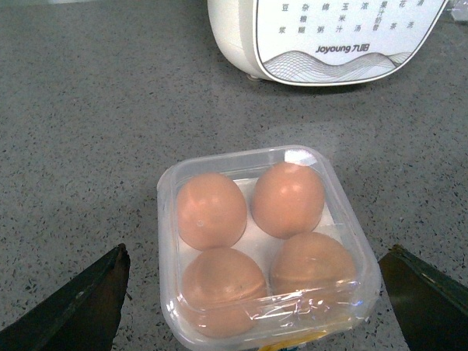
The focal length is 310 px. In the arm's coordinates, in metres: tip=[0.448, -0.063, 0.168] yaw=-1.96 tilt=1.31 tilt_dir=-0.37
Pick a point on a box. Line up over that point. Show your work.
Box: at (282, 317)
Spot straight below the gripper: (253, 305)
Offset right in the image ~ 0.013 m
Offset up in the image ~ 0.000 m
Image right, in the arm's axes = (cos(yaw), sin(yaw)) = (cos(-1.96), sin(-1.96)) = (-0.379, -0.925)
Image up, in the arm's axes = (-sin(yaw), cos(yaw)) = (0.925, -0.379)
Move = offset right * image right + offset up * image up = 0.013 * (-0.379, -0.925) + 0.000 * (0.925, -0.379) = (-0.005, -0.012) m
Target = tip + move = (0.448, -0.063) + (-0.005, -0.012) = (0.443, -0.075) m
Distance to move = sqrt((-0.005)**2 + (-0.012)**2) = 0.013 m
Lined up before moving (within 0.02 m)? 0.013 < 0.02, so yes
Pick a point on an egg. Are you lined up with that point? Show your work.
Egg: at (287, 205)
Spot straight below the gripper: (253, 305)
Offset right in the image ~ 0.020 m
Offset up in the image ~ 0.051 m
Image right, in the arm's axes = (cos(yaw), sin(yaw)) = (cos(-1.96), sin(-1.96)) = (-0.379, -0.925)
Image up, in the arm's axes = (-sin(yaw), cos(yaw)) = (0.925, -0.379)
Move = offset right * image right + offset up * image up = 0.020 * (-0.379, -0.925) + 0.051 * (0.925, -0.379) = (0.040, -0.038) m
Target = tip + move = (0.448, -0.063) + (0.040, -0.038) = (0.488, -0.101) m
Distance to move = sqrt(0.040**2 + (-0.038)**2) = 0.055 m
Lined up (within 0.02 m)? 0.055 >= 0.02, so no
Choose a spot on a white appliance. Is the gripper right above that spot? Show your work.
White appliance: at (287, 42)
Spot straight below the gripper: (253, 305)
Offset right in the image ~ 0.037 m
Offset up in the image ~ 0.201 m
Image right, in the arm's axes = (cos(yaw), sin(yaw)) = (cos(-1.96), sin(-1.96)) = (-0.379, -0.925)
Image up, in the arm's axes = (-sin(yaw), cos(yaw)) = (0.925, -0.379)
Move = offset right * image right + offset up * image up = 0.037 * (-0.379, -0.925) + 0.201 * (0.925, -0.379) = (0.172, -0.110) m
Target = tip + move = (0.448, -0.063) + (0.172, -0.110) = (0.620, -0.173) m
Distance to move = sqrt(0.172**2 + (-0.110)**2) = 0.204 m
Lined up (within 0.02 m)? 0.204 >= 0.02, so no
